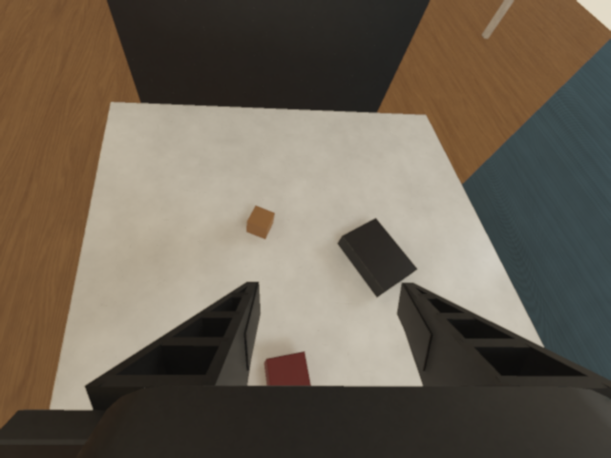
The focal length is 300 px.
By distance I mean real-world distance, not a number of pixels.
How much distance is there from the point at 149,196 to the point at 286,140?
23.9 centimetres

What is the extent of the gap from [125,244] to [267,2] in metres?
0.519

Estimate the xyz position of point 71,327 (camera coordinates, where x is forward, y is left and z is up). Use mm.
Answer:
(326, 255, -107)

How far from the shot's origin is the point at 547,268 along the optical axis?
2.290 feet

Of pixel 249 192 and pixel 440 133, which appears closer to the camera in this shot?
pixel 249 192

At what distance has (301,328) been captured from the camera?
1.217ft

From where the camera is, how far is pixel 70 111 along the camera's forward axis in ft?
5.141

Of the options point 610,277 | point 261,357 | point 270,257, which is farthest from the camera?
point 610,277

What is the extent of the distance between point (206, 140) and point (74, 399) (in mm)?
374

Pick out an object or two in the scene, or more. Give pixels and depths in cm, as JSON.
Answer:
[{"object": "cube", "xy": [287, 370], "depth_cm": 30.7}, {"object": "box", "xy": [376, 257], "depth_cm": 41.1}, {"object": "block", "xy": [260, 221], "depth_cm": 40.1}]

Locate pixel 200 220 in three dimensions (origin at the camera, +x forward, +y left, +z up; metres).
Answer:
(0.418, 0.146, 0.011)

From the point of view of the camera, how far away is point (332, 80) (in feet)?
2.455

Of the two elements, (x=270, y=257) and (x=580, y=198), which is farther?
(x=580, y=198)

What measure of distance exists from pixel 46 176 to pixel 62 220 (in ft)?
0.873

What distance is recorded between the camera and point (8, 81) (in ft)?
5.206

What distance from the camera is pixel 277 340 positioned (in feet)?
1.178

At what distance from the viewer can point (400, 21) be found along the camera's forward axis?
64.9 centimetres

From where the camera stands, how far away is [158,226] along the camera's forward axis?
1.319ft
